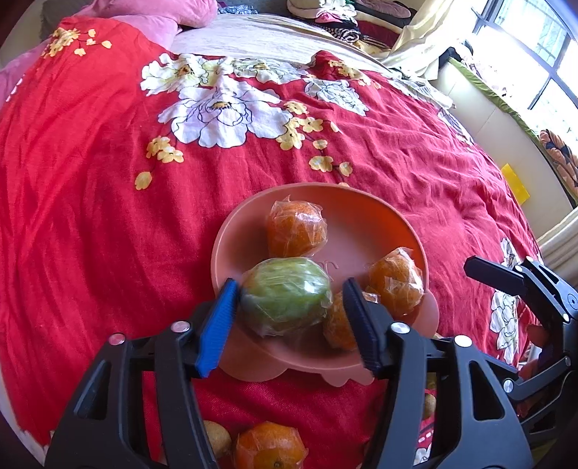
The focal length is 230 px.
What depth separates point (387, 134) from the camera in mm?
255

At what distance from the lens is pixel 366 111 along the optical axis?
11.90 inches

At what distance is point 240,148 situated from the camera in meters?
0.19

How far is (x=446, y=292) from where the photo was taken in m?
0.16

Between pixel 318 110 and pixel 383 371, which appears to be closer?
pixel 383 371

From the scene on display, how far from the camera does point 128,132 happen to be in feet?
0.58

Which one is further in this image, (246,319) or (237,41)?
(237,41)

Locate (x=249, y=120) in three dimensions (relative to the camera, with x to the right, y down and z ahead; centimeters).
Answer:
(-4.2, -12.1, 21.8)

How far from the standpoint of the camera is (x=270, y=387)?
0.11 m

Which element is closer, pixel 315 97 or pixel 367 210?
pixel 367 210

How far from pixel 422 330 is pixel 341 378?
69 millimetres

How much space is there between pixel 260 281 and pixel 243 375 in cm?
5.5

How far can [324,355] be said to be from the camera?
123mm

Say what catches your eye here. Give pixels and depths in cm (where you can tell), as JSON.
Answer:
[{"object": "wrapped green fruit", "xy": [286, 296], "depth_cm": 11.2}, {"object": "window", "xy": [529, 49]}, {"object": "orange footed bowl", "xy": [378, 222], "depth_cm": 17.6}, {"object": "red floral cover", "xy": [105, 214], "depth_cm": 13.2}]

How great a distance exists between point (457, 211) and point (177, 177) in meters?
0.33

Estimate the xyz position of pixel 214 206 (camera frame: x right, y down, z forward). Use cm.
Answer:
(-5.4, -2.0, 15.9)

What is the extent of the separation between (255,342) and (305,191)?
110 mm

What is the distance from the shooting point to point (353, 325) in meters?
0.09
